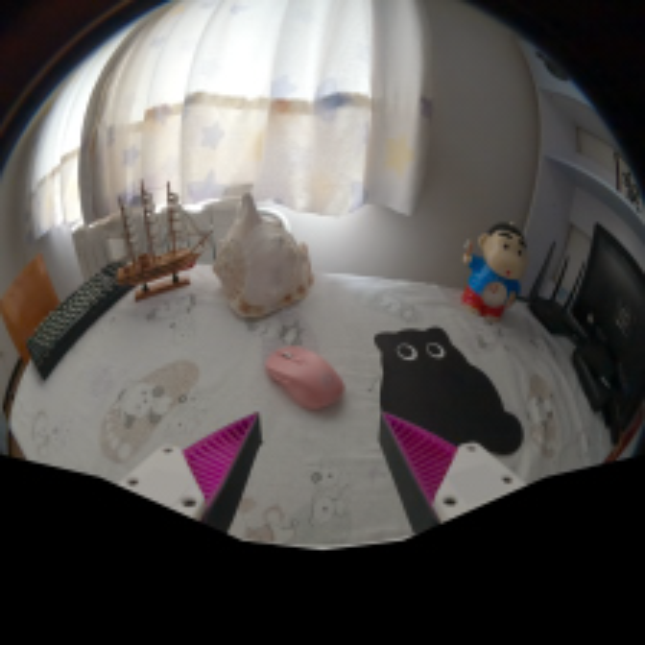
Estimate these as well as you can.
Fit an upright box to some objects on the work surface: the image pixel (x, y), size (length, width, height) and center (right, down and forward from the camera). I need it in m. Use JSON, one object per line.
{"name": "pink computer mouse", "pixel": [303, 375], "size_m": [0.101, 0.056, 0.036], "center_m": [-0.024, 0.071, 0.313]}

